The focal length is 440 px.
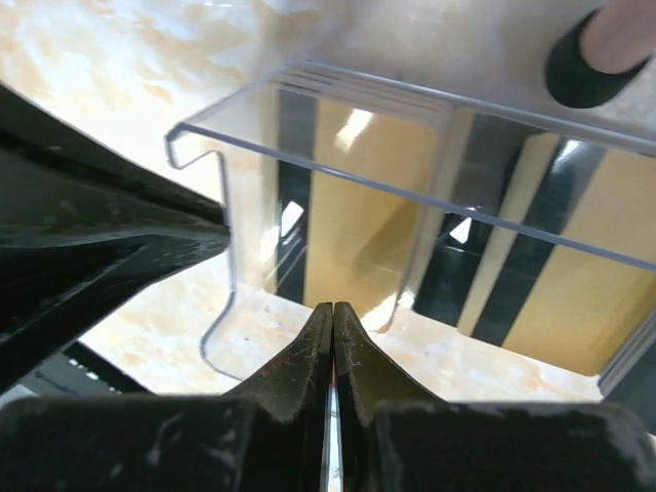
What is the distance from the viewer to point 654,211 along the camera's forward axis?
0.120 m

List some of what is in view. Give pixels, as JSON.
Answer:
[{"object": "box wall", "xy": [341, 103]}]

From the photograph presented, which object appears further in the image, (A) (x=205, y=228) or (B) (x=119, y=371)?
(B) (x=119, y=371)

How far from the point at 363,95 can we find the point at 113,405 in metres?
0.116

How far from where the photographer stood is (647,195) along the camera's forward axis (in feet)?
0.390

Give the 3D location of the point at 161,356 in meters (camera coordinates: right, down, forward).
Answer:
(-0.115, 0.076, 0.309)

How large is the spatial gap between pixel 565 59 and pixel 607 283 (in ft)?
0.250

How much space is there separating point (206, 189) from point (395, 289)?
0.096 meters

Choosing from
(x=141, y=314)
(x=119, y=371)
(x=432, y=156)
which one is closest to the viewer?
(x=432, y=156)

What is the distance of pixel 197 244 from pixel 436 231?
7.9 centimetres

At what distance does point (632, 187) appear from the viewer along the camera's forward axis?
0.392 ft

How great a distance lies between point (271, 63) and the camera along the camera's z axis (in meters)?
0.152

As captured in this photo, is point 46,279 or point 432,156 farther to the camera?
point 432,156

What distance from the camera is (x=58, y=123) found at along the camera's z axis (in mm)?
93

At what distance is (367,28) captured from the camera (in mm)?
133

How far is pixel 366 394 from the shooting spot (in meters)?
0.076

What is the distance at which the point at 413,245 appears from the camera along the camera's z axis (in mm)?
148

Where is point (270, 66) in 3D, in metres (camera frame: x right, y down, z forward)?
(-0.020, -0.062, 0.153)
